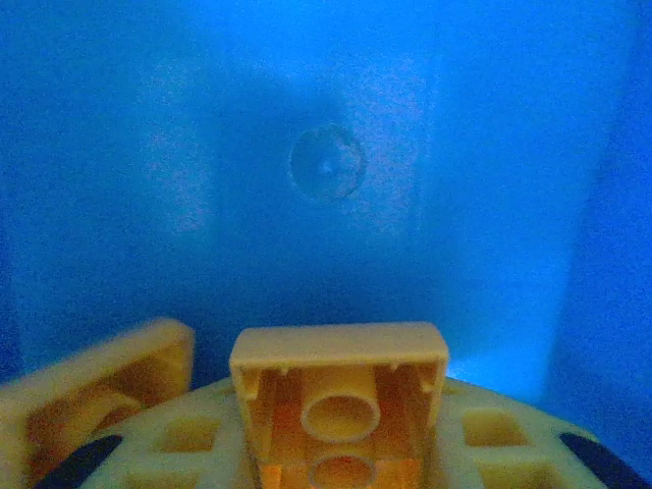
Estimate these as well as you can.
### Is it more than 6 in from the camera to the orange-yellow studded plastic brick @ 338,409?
No

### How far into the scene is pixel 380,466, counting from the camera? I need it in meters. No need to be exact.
Looks like 0.07 m.

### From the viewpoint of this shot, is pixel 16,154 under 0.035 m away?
No

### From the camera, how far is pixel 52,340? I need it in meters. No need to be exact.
Close to 0.09 m.

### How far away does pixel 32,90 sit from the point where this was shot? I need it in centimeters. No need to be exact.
Pixel 32,90 sits about 7 cm away.

